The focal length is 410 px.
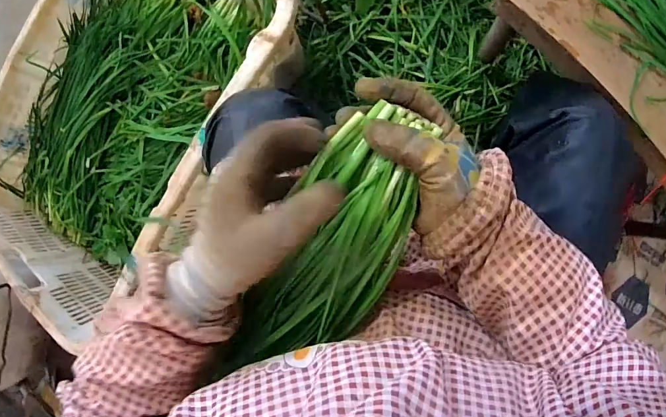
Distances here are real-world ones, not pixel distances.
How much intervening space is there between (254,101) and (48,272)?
1.877 ft

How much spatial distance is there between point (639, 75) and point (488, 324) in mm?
338

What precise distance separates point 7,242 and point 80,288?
0.589ft

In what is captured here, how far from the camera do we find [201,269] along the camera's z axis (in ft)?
0.861

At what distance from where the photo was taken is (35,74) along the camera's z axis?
601 mm

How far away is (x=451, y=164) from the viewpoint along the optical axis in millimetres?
266

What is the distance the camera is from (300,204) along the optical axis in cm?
24.3

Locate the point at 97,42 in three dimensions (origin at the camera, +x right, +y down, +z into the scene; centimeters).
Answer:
(-44.6, -30.2, 62.5)

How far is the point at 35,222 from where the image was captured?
2.423ft

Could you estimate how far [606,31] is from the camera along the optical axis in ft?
1.203

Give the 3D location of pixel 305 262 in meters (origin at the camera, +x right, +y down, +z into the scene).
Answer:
(-0.022, 0.043, 0.320)

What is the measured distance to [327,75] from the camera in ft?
2.531

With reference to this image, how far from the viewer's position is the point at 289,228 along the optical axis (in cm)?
24.6

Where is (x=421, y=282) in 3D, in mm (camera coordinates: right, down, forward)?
(83, 70, 372)

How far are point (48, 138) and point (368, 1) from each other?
714mm

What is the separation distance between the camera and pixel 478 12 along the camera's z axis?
0.723m
